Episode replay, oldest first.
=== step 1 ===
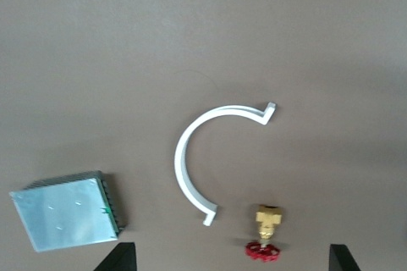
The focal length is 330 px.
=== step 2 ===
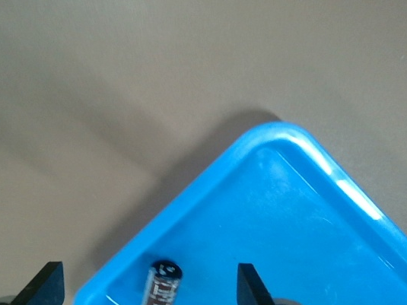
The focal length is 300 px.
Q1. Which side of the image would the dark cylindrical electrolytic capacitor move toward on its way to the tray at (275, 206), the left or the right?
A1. right

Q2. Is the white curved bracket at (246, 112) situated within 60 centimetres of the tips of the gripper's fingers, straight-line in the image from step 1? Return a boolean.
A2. True

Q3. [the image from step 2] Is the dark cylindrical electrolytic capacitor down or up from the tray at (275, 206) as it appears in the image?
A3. down

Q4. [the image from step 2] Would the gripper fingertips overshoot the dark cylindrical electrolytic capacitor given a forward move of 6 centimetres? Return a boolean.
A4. False

